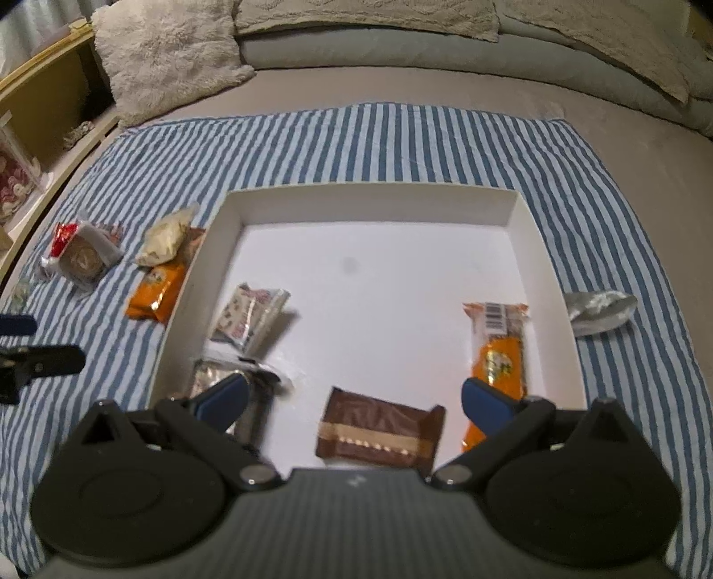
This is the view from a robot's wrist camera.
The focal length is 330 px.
Input: Estimate the camera's range to the spot at pixel (274, 105). (Unit: m) Number only.
Output: 0.579
Input: Estimate the camera's range to the spot at pixel (116, 139). (Unit: m) Number only.
Output: 0.510
Input: Estimate the camera's range to the spot at pixel (620, 340). (Unit: m) Number only.
Output: 0.258
